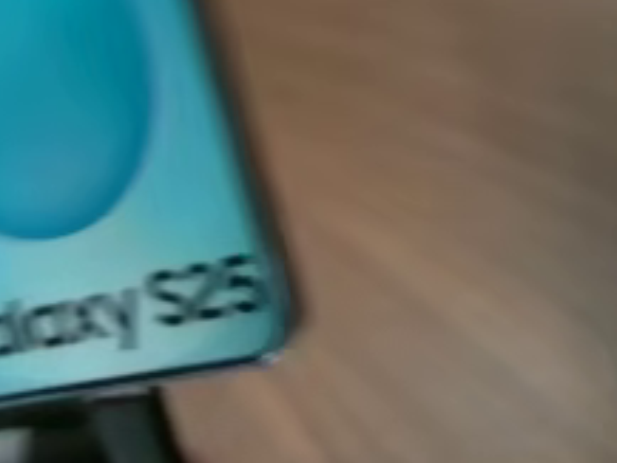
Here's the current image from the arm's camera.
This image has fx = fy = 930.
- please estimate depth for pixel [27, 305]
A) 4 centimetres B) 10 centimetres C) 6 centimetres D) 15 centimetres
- D) 15 centimetres
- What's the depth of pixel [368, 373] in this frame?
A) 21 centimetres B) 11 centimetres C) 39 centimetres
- C) 39 centimetres
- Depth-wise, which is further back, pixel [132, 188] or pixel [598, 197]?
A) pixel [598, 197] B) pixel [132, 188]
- A) pixel [598, 197]
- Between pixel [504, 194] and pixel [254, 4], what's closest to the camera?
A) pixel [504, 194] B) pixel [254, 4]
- A) pixel [504, 194]
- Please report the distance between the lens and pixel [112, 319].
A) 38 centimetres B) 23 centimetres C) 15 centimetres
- C) 15 centimetres
